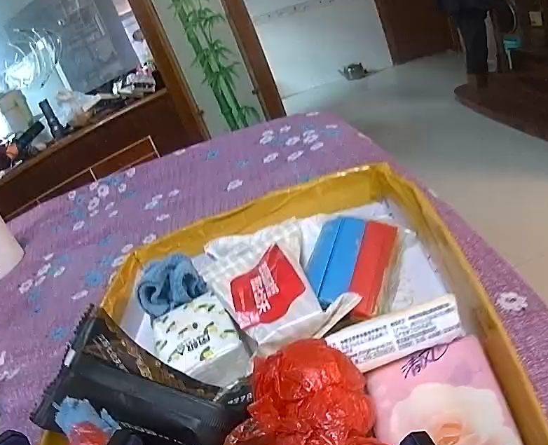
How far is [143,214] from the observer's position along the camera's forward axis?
0.55m

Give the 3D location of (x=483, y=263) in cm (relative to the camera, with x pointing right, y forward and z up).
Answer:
(13.8, 26.1, -2.1)

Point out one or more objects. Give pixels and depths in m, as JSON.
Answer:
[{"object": "crumpled red plastic bag", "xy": [311, 406], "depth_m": 0.138}, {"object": "blue cloth", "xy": [167, 278], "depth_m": 0.291}, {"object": "pink tissue pack", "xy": [443, 406], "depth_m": 0.146}, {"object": "yellow-rimmed box", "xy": [485, 315], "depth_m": 0.165}, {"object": "red-and-blue block", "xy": [360, 257], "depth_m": 0.251}, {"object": "black packet", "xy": [134, 390], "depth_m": 0.168}]

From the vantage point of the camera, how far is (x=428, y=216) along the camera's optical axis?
0.24 metres

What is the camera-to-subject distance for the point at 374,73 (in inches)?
175.99

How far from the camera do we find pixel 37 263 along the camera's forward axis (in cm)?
56.4

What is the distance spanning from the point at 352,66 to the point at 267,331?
4700 mm

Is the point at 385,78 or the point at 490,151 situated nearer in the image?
the point at 490,151

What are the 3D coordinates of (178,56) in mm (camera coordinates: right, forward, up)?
(-302, 1317, 556)

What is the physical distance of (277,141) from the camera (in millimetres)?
634

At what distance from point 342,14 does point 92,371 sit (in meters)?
4.82

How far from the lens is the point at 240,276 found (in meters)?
0.27

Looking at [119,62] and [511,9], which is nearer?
[119,62]

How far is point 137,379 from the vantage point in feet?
0.56

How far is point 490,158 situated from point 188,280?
215.9 cm

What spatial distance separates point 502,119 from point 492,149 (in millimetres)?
480

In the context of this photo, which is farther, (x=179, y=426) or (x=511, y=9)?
(x=511, y=9)

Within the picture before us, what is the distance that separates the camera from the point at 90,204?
69.9 cm
